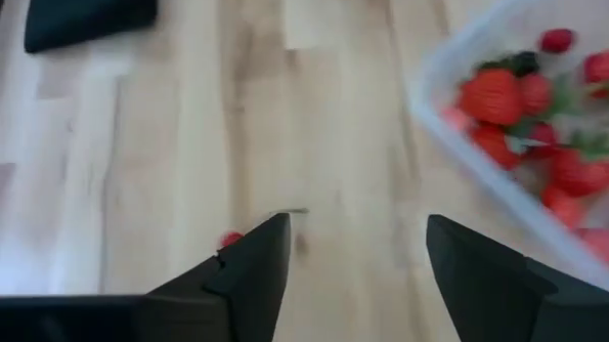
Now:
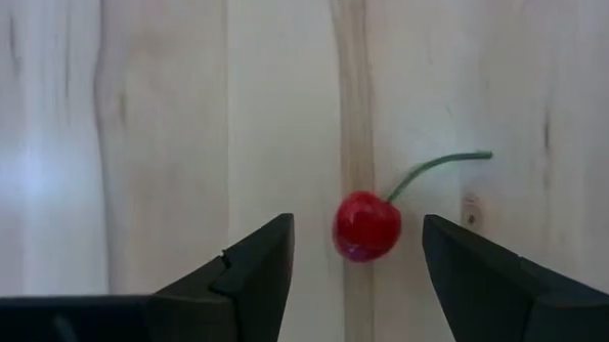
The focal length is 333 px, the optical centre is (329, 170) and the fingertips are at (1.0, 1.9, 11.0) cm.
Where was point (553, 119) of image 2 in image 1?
[341, 194]
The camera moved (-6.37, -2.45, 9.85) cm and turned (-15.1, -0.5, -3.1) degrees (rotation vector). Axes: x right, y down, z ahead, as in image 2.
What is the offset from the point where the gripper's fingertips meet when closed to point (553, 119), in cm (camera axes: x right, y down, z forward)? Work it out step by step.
Same point in image 1: (341, 194)
Lens distortion: small
Corrected for the turn = (341, 194) rotated by (15.1, 0.5, 3.1) degrees = (345, 106)
Parallax in x = 345 - 553 = -208 px
Pixels from centre = 345 - 329 = 16 px
Depth = (focal length × move right - pixels from centre × move ahead) / parallax = (333 × (-6.37) - 16 × 9.85) / (-208) = (-2121.21 - 157.6) / (-208) = -2278.81 / (-208) = 11.0 cm
Right of the camera = (x - centre x) × depth / focal length = (553 - 329) × 11.0 / 333 = 7.4 cm
Down from the camera = (y - centre y) × depth / focal length = (119 - 170) × 11.0 / 333 = -1.7 cm
From the fingertips = (right, down, depth) - fingertips = (7.4, -1.7, 11.0) - (1.0, 1.9, 11.0) = (6.4, -3.6, 0.0) cm
Would the fingertips close on that exact spot? no
